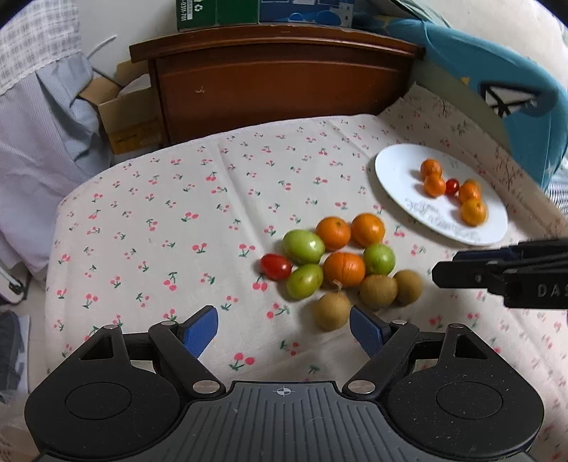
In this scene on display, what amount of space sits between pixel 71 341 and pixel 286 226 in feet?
0.745

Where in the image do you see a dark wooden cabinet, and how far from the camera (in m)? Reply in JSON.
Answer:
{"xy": [280, 82], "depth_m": 0.361}

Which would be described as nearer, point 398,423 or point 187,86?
point 398,423

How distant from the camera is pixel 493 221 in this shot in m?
0.263

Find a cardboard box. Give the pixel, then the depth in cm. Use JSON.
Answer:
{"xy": [124, 114], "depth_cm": 41.3}

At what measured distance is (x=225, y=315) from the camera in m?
0.191

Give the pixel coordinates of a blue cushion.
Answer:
(497, 89)

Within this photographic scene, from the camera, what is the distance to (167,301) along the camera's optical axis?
0.640ft

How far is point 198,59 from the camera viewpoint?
0.295 metres

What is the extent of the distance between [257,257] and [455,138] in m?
0.376

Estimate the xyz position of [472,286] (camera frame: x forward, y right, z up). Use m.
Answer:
(0.141, 0.123, -0.027)

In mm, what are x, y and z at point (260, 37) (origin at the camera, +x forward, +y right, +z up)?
(284, -34, 289)

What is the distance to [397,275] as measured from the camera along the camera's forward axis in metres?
0.199

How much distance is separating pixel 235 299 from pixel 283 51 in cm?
35.4

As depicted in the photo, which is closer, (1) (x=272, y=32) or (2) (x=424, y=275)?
(2) (x=424, y=275)

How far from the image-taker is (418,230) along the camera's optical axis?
25.8 cm

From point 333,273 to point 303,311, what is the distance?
0.121 feet

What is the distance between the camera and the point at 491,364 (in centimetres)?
5.5

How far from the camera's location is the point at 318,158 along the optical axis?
0.332 metres

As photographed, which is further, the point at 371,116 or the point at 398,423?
the point at 371,116
